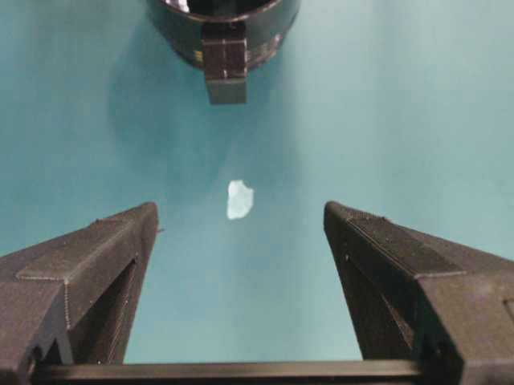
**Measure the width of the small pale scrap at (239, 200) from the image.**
1.2 centimeters, roughly.

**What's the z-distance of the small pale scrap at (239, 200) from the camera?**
That's 24.1 centimeters.

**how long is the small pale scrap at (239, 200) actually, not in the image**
1.8 centimeters.

